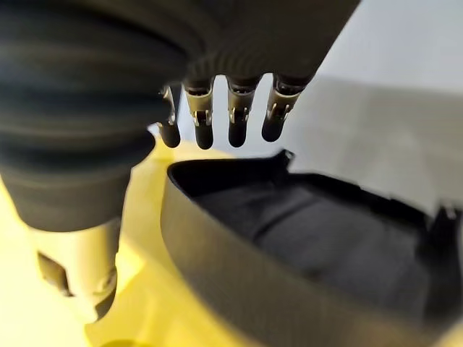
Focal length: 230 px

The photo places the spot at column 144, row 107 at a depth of 6.1 centimetres.
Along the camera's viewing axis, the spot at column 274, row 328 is 10.6 centimetres out.
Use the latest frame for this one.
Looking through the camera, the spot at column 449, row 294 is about 17.3 centimetres away.
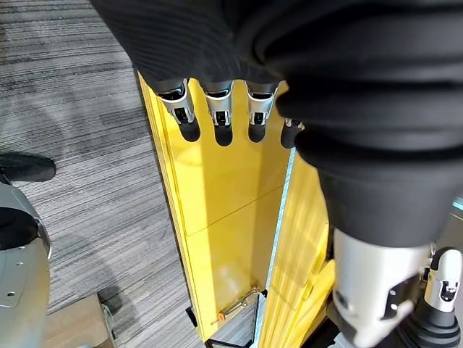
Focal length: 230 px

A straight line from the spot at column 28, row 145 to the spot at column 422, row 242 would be 71.1 centimetres long.
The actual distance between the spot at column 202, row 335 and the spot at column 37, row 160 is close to 97.8 centimetres.
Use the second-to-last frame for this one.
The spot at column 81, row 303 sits 12.7 centimetres from the camera.
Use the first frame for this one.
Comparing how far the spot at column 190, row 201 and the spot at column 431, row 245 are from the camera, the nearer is the spot at column 190, row 201.
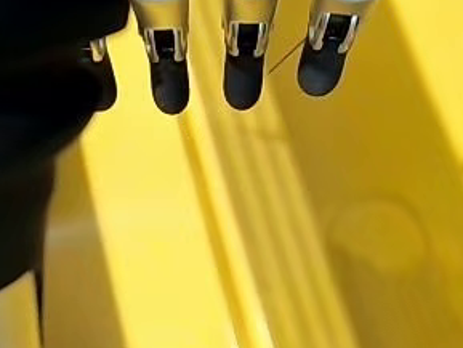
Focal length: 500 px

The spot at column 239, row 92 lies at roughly 19.5 centimetres from the camera.
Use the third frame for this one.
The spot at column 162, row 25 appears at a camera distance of 15.7 centimetres.
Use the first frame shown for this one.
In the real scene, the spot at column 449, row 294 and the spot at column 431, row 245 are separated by 5.5 centimetres, point to point.
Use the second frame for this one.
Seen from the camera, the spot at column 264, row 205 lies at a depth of 92.3 centimetres.
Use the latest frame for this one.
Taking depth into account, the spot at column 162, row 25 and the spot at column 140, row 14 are 0.7 centimetres apart.
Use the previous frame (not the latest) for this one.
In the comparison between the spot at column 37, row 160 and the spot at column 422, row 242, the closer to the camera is the spot at column 422, row 242.
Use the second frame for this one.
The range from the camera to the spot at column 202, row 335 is 107.6 centimetres.
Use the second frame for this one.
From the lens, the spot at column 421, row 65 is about 4.2 centimetres away.
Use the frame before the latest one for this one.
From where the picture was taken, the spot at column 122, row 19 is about 6.4 centimetres away.
